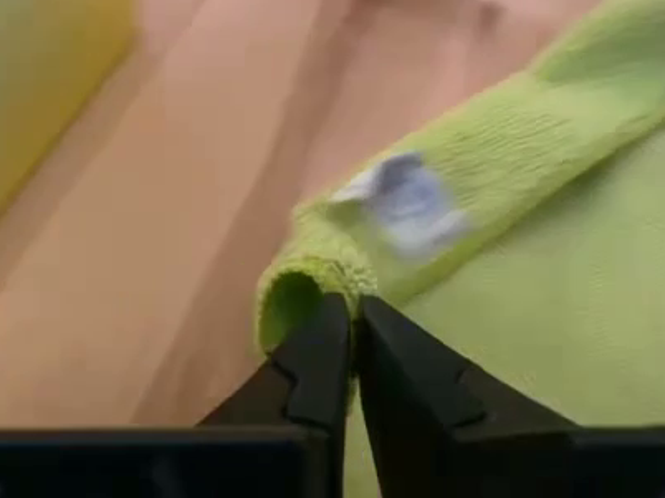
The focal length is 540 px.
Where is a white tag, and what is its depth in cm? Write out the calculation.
Position in the image: (399, 187)
Opposite edges: (369, 169), (437, 250)
Apparent span = sqrt((437 - 369)^2 + (250 - 169)^2) = 106 px
True span: about 2.7 cm
Depth = focal length * true span / apparent span = 540 * 2.7 / 106 = 13.8 cm
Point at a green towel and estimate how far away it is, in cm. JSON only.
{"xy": [626, 292], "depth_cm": 14.6}
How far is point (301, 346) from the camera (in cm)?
8.0
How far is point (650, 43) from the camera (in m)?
0.160
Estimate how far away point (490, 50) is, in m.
0.187
